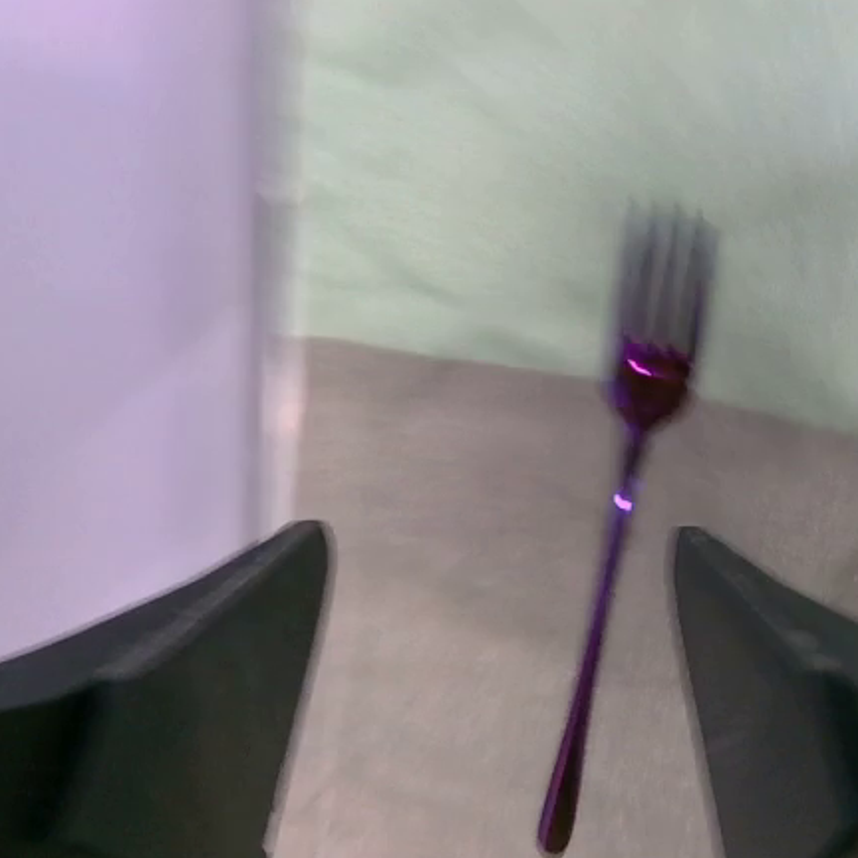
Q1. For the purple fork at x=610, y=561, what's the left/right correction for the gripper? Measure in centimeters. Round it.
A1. right 3

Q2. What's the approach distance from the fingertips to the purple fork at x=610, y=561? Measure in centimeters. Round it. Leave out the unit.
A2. 4

